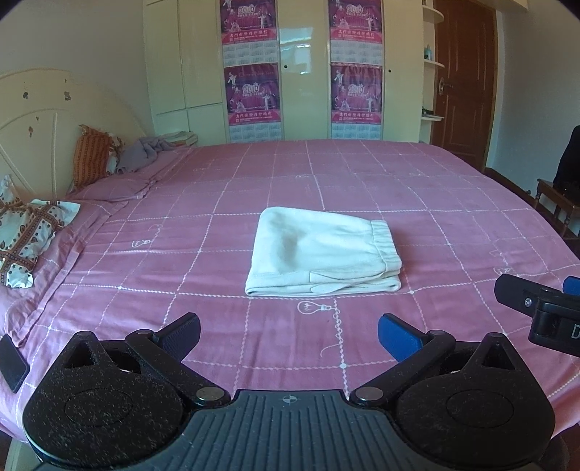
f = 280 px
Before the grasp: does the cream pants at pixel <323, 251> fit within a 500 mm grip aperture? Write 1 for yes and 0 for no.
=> 1
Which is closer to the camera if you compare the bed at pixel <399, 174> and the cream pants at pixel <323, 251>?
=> The cream pants
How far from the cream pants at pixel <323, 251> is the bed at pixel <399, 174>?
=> ~0.615 m
